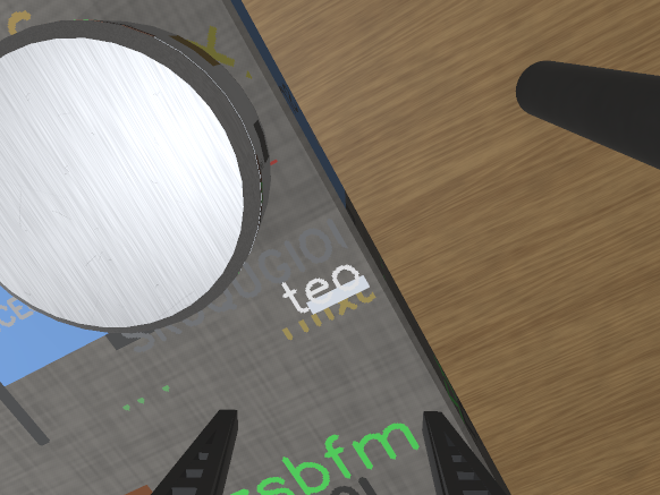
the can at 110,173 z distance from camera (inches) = 5.9
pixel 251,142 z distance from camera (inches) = 6.0
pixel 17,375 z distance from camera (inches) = 8.4
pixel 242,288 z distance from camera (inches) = 7.9
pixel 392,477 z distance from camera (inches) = 8.9
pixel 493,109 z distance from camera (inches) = 39.1
